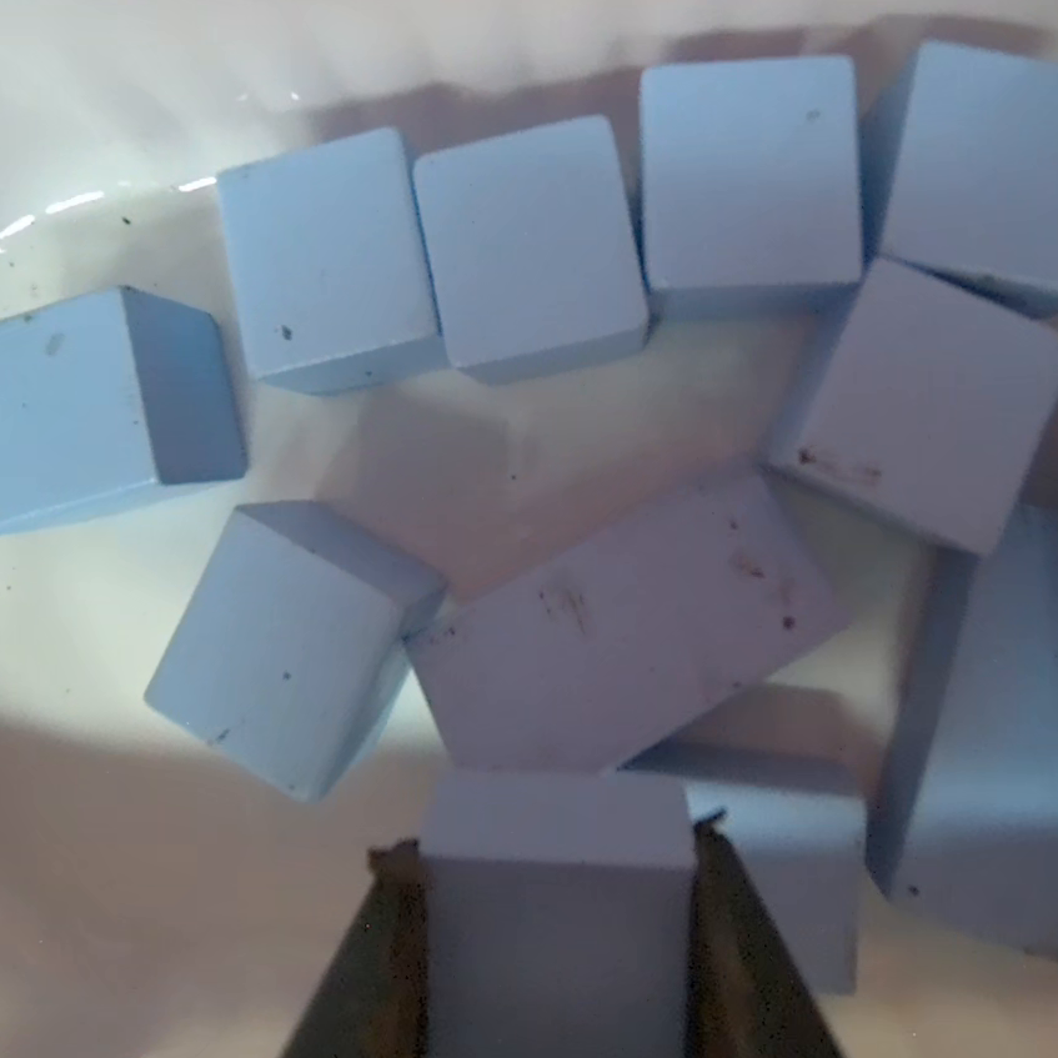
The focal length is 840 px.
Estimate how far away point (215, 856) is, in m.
0.149
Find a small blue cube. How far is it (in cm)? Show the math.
Location: (520, 202)
Opposite edges: (432, 272), (634, 232)
Size in pixels = √((634 − 432)² + (272 − 232)²) = 206 px
Real size ≈ 2.9 cm
Depth = focal length × real size / size in pixels = 840 × 2.9 / 206 = 11.8 cm
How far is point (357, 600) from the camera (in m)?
0.120
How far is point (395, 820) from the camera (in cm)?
14.7
